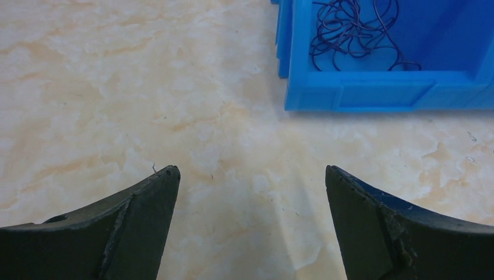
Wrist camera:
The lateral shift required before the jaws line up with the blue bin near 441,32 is 6.5 inches right.
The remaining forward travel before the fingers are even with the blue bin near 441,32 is 5.1 inches.
